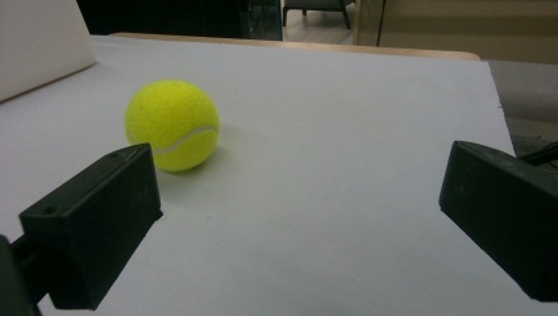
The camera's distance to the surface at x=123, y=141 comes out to 263 millimeters.
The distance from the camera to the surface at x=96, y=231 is 63 millimeters.
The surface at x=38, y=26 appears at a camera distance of 361 millimeters.
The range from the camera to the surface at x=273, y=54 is 421 millimeters.
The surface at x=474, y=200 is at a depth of 78 millimeters.
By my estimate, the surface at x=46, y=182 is 223 millimeters from the camera.
